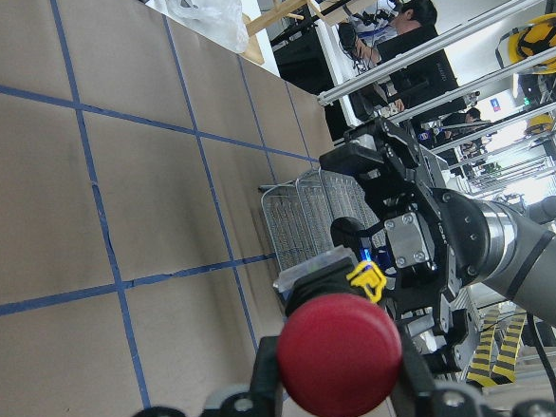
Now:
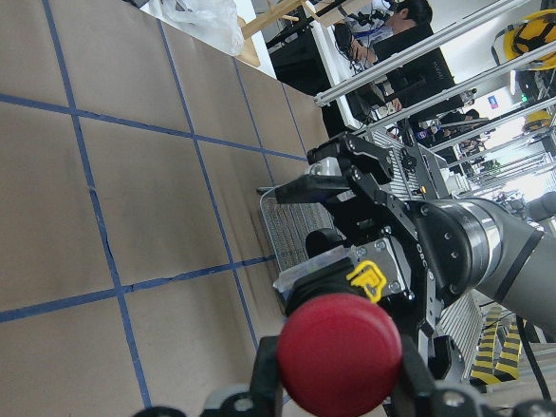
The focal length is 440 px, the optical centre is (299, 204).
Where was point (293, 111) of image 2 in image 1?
[296, 110]
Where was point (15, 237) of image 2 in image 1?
[17, 231]
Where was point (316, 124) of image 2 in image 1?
[319, 124]
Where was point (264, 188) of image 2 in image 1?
[266, 186]
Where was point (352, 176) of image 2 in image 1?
moved
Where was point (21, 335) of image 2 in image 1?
[21, 329]
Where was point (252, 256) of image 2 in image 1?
[253, 254]
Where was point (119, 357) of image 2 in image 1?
[118, 353]
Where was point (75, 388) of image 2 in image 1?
[74, 383]
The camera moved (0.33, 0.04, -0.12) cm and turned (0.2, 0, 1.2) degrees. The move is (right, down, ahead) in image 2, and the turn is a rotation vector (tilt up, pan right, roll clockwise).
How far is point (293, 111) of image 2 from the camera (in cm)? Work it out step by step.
Same point in image 1: (296, 110)
Lens distortion: small
With the camera's turn undone = (296, 110) rotated by (-0.2, 0, -1.2) degrees = (294, 112)
Parallax in x = 294 - 293 = 1 px, too small to triangulate
Depth by eye ~ 123.5 cm
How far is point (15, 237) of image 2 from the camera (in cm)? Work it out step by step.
Same point in image 1: (17, 231)
Lens distortion: small
With the camera's turn undone = (17, 231) rotated by (-0.2, 0, -1.2) degrees = (18, 238)
Parallax in x = 18 - 15 = 3 px, too small to triangulate
Depth by eye ~ 44.6 cm
